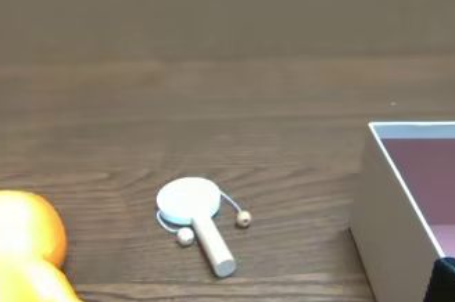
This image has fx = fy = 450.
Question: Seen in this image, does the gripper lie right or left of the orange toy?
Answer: right

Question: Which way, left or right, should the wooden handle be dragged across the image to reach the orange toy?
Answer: left

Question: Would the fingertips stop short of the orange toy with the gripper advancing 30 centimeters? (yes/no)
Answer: no

